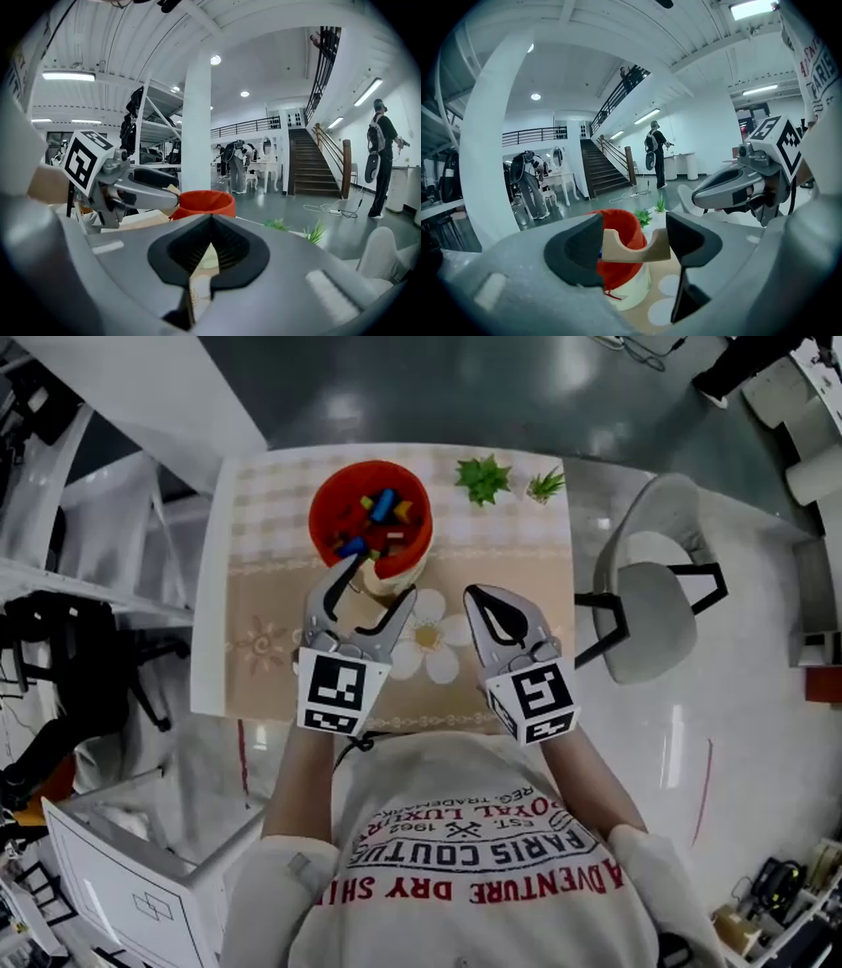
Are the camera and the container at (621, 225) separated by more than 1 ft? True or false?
False.
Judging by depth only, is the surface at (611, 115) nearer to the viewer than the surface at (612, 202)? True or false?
False.
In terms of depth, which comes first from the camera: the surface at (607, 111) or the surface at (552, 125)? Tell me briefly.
The surface at (607, 111).
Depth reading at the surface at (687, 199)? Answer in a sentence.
It's about 2.4 ft away.
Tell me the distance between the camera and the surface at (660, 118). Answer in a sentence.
The depth is 10.9 ft.
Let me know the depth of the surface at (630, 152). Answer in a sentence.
That's 10.3 ft.
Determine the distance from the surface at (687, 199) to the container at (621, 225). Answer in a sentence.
They're about 2.2 ft apart.
